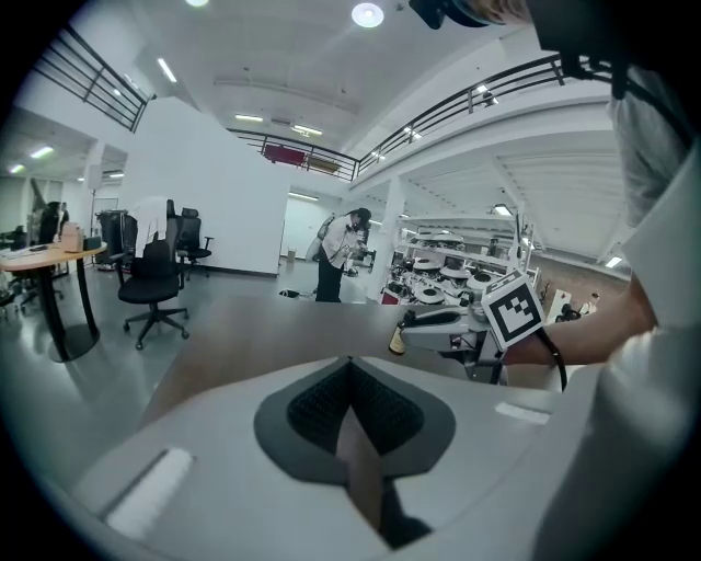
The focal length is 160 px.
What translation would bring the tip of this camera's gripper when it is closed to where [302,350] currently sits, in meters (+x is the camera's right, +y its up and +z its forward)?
(-0.098, -0.087, 0.192)

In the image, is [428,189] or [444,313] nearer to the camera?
[444,313]

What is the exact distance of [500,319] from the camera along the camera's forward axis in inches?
5.78

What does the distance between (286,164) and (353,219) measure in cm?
379.3

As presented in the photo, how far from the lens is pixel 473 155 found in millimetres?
1377

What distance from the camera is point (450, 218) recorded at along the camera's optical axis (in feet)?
5.680

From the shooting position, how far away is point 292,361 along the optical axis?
26.6cm

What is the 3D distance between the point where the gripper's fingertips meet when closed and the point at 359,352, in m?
0.249

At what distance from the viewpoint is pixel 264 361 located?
247 mm

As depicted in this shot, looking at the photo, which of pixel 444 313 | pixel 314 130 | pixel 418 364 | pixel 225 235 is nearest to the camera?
pixel 444 313

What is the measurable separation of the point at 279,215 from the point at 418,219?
2.512 m

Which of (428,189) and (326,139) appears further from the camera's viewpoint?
(326,139)

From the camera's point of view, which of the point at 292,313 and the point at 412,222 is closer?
the point at 292,313

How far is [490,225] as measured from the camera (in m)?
1.484

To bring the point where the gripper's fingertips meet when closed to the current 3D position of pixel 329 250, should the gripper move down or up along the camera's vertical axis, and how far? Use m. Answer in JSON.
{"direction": "up", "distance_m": 0.375}

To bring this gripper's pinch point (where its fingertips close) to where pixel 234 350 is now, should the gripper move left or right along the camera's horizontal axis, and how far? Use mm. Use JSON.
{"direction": "left", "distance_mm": 211}

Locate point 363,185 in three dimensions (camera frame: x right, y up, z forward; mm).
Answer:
(356, 2347, 3856)

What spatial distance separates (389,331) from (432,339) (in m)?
0.254

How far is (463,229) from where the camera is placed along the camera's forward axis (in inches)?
81.58

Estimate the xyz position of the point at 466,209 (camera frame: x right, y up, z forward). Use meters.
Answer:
(3.130, 1.838, 3.704)

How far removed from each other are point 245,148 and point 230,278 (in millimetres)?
2438

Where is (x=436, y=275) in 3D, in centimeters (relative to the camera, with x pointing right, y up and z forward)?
(114.5, 3.7, 201.8)

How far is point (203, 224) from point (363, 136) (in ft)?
18.132

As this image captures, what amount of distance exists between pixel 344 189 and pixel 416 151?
291.5 cm

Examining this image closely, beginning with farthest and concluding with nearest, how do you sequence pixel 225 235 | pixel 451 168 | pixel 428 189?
pixel 428 189 > pixel 225 235 > pixel 451 168

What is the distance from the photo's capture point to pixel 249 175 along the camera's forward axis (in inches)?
98.27

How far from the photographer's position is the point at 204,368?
185 millimetres
